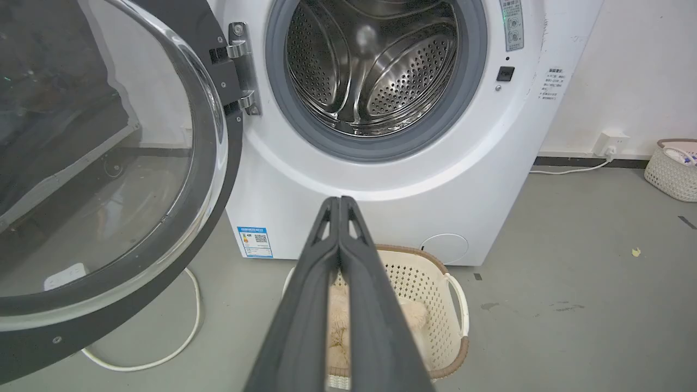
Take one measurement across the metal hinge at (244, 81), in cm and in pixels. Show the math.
Actual size ≈ 13.9 cm
Edge pixels: (234, 22), (250, 114)
Size in pixels = √((250 − 234)² + (114 − 22)²) = 93 px
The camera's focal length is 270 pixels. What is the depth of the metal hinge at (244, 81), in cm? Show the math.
Distance from the camera = focal length × actual size ÷ size in pixels = 270 × 13.9 ÷ 93 = 40.4 cm
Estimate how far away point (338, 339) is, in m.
0.465
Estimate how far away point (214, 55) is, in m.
0.359
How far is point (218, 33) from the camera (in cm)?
34.3
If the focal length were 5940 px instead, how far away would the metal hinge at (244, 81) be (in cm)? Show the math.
Distance from the camera = focal length × actual size ÷ size in pixels = 5940 × 13.9 ÷ 93 = 887.8 cm
